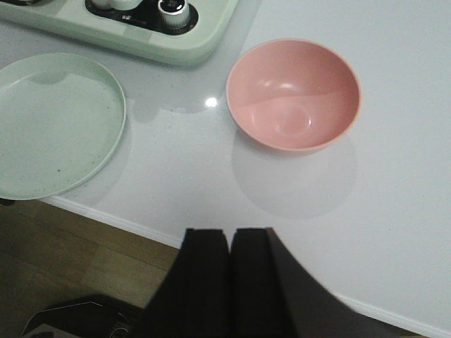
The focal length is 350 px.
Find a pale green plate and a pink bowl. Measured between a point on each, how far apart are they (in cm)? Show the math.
Pale green plate: pixel (63, 101), depth ≈ 41.3 cm
Pink bowl: pixel (293, 91), depth ≈ 40.2 cm
Difference in the image plane ≈ 27.0 cm
Depth difference = 41.3 - 40.2 = 1.1 cm
Total distance = √(difference in the image plane² + depth difference²) = √(27.0² + 1.1²) = 27.0 cm
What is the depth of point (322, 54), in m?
0.373
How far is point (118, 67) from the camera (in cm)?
43.7
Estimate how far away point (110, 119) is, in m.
0.401
